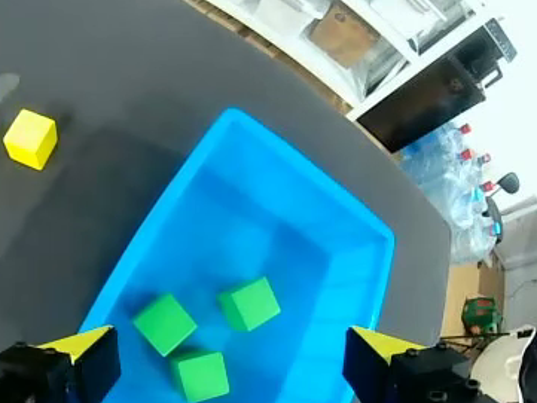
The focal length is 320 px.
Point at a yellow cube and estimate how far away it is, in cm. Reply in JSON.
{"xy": [30, 142], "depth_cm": 17.6}
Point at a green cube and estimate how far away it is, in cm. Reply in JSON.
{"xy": [249, 305], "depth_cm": 20.6}
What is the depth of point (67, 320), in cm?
18.4
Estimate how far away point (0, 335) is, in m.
0.158
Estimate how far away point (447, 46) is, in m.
0.929
